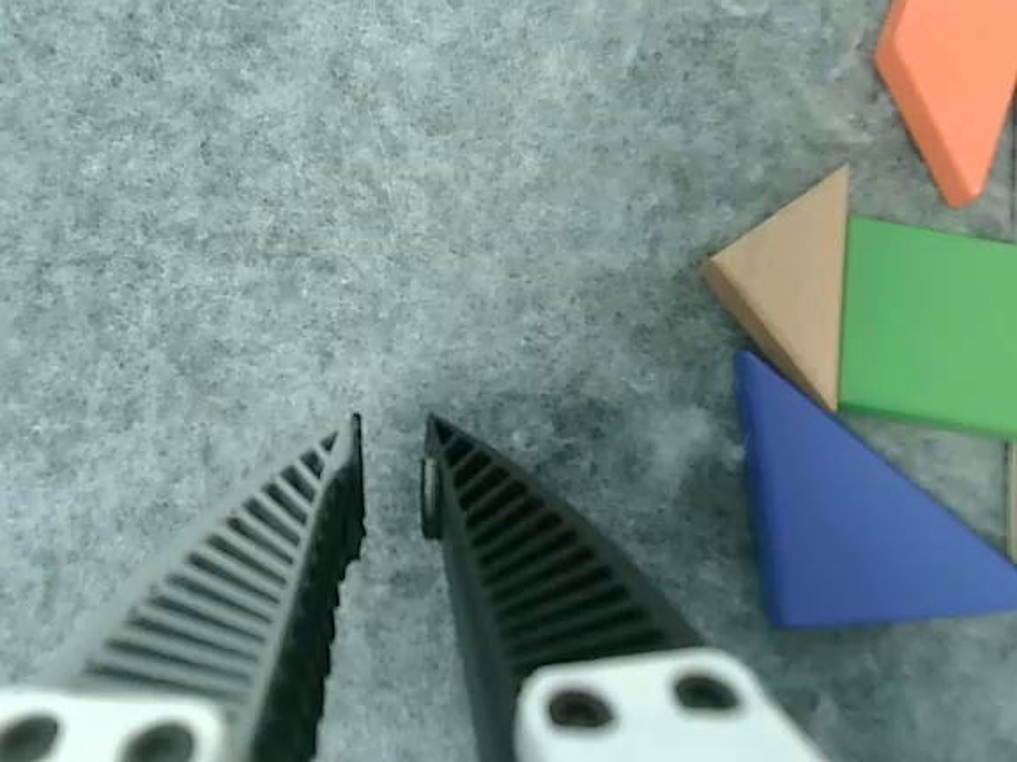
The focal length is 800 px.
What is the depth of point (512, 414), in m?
0.152
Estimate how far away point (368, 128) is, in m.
0.165
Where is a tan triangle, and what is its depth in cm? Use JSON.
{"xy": [777, 276], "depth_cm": 14.6}
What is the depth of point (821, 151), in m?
0.161
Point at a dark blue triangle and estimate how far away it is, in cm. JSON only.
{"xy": [860, 548], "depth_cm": 13.6}
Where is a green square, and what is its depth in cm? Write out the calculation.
Pixel: (931, 306)
Edges: (927, 424), (938, 231)
Apparent size = sqrt((938 - 927)**2 + (424 - 231)**2) = 193 px
Physical size ~ 3.6 cm
Distance = focal length * physical size / apparent size = 800 * 3.6 / 193 = 14.9 cm
